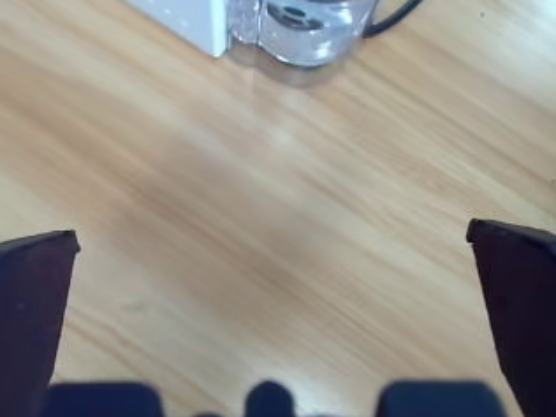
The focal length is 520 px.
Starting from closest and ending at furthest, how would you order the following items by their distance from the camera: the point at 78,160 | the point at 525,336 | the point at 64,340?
the point at 525,336 → the point at 64,340 → the point at 78,160

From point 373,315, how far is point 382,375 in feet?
0.113

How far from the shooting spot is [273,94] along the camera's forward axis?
33.1 centimetres

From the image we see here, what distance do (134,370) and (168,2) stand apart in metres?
0.207

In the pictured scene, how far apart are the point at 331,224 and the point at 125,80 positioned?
0.500ft

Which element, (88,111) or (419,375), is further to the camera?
(88,111)

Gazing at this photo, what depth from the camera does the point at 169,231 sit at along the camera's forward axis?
30.4cm

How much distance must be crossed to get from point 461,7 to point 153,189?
0.233m

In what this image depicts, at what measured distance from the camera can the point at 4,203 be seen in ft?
0.981

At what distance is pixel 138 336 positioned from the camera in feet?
0.941

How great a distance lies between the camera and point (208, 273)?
0.983 feet

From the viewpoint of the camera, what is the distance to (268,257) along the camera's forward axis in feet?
1.002

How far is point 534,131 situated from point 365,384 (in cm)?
19.3

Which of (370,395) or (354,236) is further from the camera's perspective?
(354,236)

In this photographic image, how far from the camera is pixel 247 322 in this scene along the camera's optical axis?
11.59 inches

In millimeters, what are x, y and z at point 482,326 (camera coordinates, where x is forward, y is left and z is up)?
(307, -122, -70)

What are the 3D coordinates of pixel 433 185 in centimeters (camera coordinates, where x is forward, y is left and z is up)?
(32.6, -9.6, 1.4)

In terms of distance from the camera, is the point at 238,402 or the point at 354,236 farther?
the point at 354,236

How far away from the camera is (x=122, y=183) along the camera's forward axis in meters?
0.308

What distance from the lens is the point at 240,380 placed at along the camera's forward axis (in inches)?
11.28

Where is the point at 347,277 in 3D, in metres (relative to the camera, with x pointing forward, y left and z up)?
(0.307, -0.041, -0.041)

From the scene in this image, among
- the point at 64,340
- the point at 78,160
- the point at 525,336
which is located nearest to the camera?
the point at 525,336

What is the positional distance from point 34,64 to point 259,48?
0.449ft
